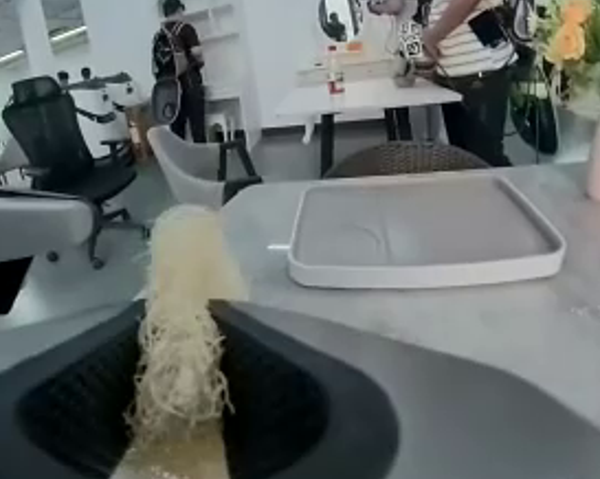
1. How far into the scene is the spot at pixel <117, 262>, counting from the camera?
1.70 meters
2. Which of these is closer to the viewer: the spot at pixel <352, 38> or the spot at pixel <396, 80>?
the spot at pixel <396, 80>
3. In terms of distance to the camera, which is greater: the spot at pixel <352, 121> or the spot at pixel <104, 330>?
the spot at pixel <352, 121>
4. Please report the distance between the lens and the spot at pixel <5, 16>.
2.27 meters
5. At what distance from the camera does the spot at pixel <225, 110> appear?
3.27 meters
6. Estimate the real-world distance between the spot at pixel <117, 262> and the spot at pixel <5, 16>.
3.67 meters
